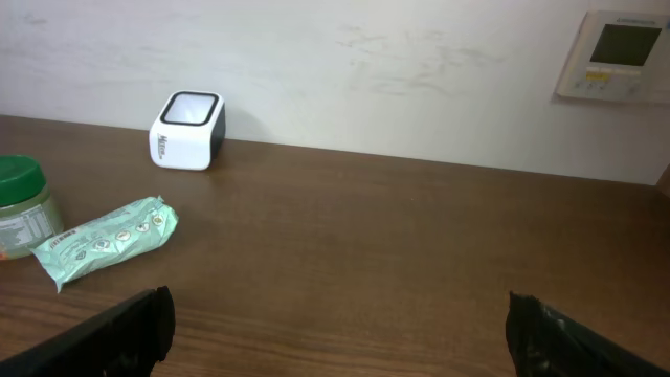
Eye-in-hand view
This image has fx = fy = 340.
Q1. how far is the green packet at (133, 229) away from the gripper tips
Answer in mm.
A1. 309 millimeters in a straight line.

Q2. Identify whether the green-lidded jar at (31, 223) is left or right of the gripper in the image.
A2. Easy: left.

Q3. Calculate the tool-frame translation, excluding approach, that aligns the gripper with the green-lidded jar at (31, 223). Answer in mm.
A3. Go 288 millimeters to the left and 94 millimeters down.

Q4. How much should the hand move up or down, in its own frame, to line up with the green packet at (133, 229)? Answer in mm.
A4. The up/down move of the end effector in its own frame that lines it up with the green packet at (133, 229) is 105 millimeters down.

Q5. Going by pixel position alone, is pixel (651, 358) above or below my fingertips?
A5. In the image, pixel (651, 358) is below the fingertips.

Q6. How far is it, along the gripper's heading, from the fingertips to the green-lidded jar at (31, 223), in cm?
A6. The green-lidded jar at (31, 223): 20.4 centimeters.

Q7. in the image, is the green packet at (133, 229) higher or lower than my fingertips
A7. In the image, the green packet at (133, 229) appears higher than the fingertips.

